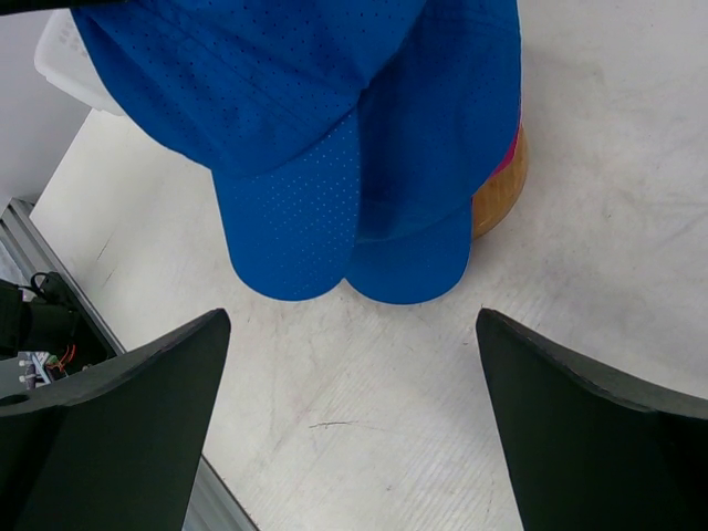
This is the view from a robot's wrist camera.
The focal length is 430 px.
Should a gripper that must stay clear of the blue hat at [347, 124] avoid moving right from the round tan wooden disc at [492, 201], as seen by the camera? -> No
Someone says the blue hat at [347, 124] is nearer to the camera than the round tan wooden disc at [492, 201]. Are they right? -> Yes
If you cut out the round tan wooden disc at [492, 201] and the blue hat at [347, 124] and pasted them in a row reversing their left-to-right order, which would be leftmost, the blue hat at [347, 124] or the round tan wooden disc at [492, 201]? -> The round tan wooden disc
